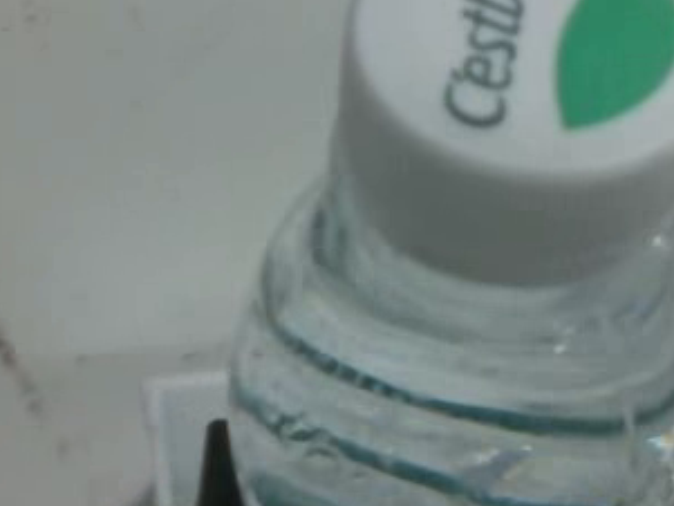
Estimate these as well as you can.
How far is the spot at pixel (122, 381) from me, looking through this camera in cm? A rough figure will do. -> Roughly 45 centimeters
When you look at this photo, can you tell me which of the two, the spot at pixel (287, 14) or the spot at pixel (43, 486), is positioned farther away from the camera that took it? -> The spot at pixel (287, 14)
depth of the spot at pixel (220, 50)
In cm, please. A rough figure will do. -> Roughly 52 centimeters
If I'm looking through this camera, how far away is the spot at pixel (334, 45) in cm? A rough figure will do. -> Roughly 52 centimeters
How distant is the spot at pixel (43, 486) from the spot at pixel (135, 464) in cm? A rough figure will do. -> Roughly 3 centimeters
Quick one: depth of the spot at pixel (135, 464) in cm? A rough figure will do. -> Roughly 44 centimeters
